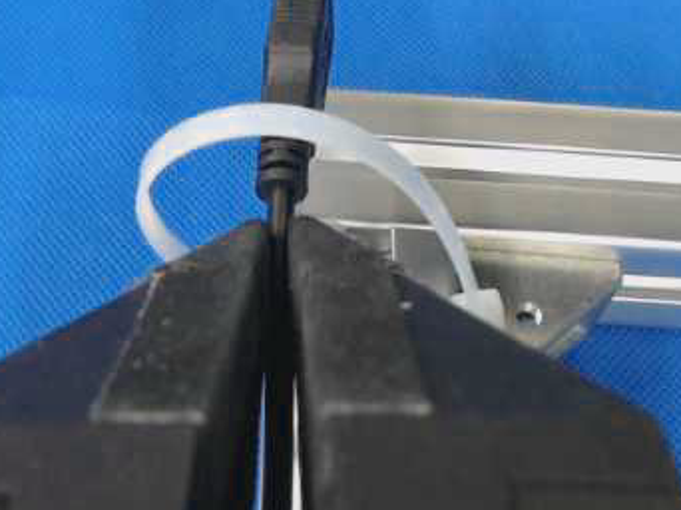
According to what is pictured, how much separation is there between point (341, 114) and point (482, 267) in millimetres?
33

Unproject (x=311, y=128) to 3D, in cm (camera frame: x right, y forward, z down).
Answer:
(-0.4, 16.1, -1.6)

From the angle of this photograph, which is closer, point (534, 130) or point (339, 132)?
point (339, 132)

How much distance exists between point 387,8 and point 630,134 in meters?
0.073

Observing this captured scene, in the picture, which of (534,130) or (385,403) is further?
(534,130)

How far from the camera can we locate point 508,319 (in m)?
0.201

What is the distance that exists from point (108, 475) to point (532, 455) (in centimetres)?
2.5

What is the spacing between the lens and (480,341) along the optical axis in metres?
0.100

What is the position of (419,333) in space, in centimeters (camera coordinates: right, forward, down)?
(0.6, 10.2, 0.6)

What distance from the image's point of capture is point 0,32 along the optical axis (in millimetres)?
258

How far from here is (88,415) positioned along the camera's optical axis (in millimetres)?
82

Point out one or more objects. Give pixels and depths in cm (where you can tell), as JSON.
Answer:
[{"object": "plug", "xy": [297, 32], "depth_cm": 16.4}, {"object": "wire", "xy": [283, 204]}]

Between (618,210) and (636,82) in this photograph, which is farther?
(636,82)

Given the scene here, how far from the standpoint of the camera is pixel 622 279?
20.7cm

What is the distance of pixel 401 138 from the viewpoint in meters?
0.208

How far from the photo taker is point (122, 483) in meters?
0.074

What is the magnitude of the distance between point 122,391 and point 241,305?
0.027 m

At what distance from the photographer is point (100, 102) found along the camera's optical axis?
250mm
